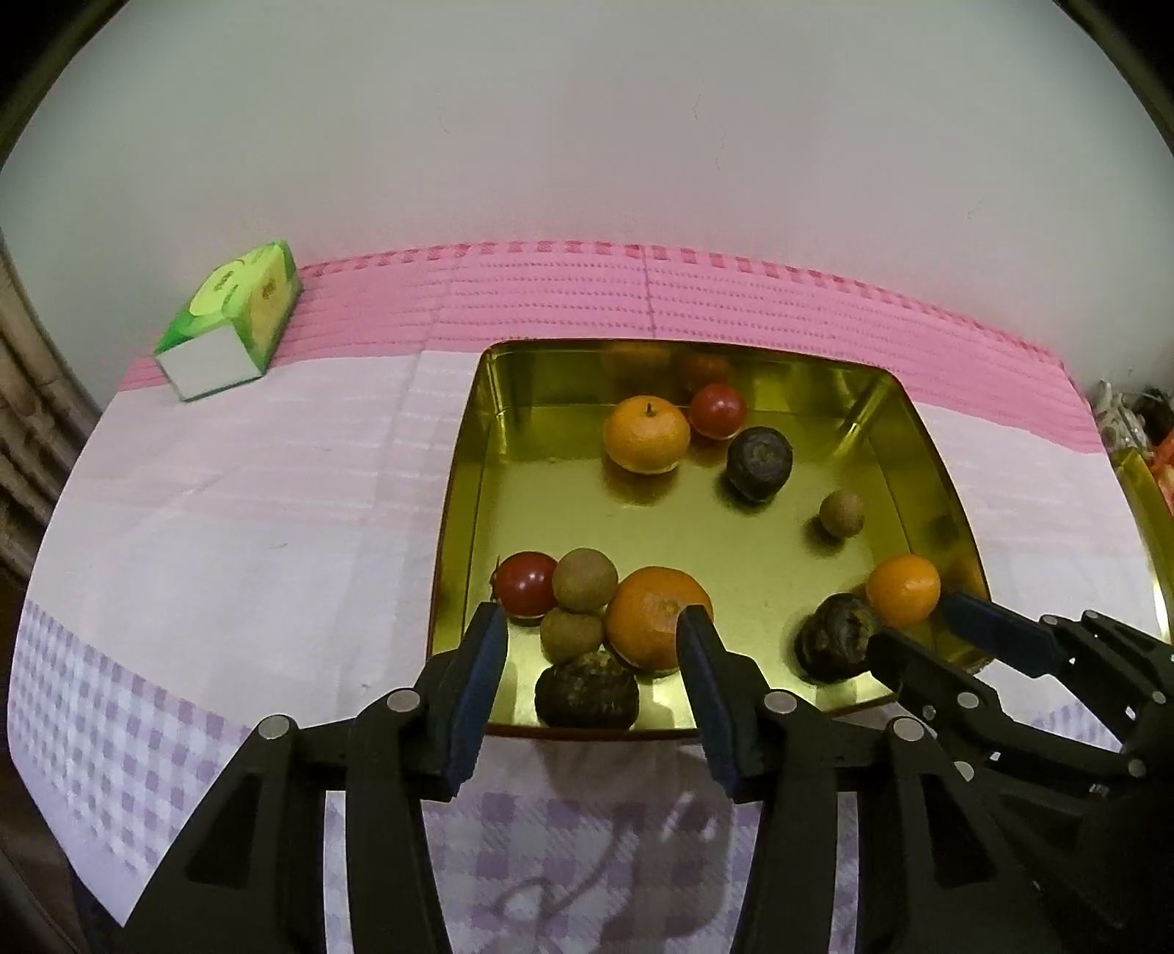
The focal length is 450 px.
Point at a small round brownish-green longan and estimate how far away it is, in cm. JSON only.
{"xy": [585, 574], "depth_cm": 16.3}
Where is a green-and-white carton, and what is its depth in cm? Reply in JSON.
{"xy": [221, 339], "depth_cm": 23.4}
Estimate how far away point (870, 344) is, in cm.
30.9
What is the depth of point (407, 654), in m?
0.178
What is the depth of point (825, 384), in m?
0.232
